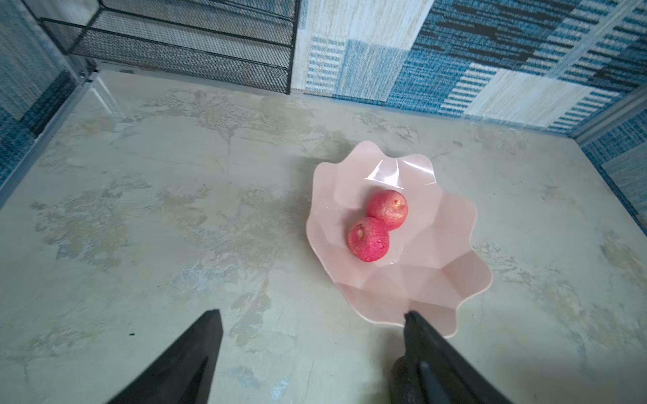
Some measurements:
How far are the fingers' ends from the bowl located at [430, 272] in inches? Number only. 11.2
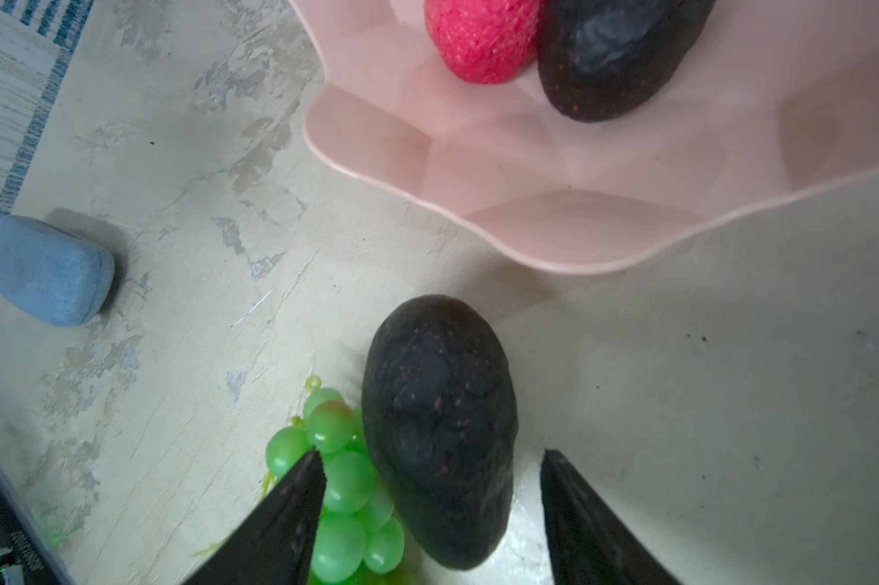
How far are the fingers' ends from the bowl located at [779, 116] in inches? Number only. 5.9
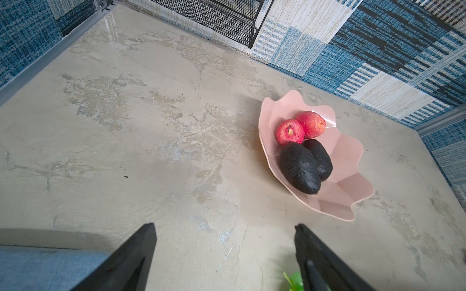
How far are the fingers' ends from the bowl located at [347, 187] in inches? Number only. 13.1
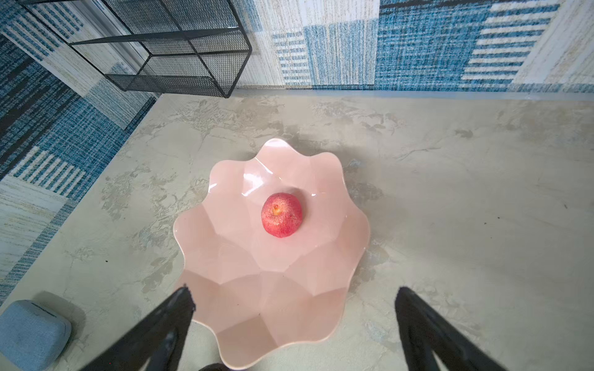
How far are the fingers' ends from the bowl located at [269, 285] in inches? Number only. 7.7
